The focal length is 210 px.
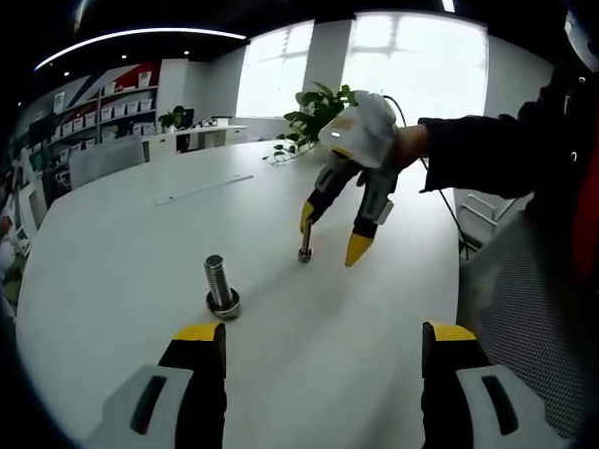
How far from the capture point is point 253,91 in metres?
3.595

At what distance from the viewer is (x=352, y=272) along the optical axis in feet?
0.900

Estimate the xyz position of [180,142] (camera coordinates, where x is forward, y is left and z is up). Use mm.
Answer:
(3186, 2174, 1482)

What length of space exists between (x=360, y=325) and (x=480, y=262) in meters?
0.238

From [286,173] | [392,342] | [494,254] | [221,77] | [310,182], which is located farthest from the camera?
[221,77]

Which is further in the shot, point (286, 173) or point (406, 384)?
point (286, 173)

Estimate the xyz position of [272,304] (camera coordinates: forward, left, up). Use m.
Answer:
(0.217, 0.031, -0.086)

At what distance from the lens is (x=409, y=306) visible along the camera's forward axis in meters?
0.221

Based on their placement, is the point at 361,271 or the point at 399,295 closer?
the point at 399,295

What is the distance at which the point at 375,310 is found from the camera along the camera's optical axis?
21.6 centimetres

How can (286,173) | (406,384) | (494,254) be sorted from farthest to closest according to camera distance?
(286,173)
(494,254)
(406,384)

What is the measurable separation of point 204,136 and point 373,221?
3811 millimetres

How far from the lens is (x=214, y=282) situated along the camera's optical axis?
0.174 m

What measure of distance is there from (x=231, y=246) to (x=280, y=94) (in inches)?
148.25

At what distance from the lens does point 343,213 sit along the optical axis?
442 mm

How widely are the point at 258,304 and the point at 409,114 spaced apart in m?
2.721

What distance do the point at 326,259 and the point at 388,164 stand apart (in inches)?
6.07

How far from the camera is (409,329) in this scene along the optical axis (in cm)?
19.0

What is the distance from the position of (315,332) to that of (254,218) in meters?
0.252

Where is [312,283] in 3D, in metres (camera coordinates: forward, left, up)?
(0.252, -0.015, -0.072)

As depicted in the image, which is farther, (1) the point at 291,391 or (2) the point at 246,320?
(2) the point at 246,320

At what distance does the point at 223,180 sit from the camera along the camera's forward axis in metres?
0.572

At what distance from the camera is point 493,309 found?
0.523 ft
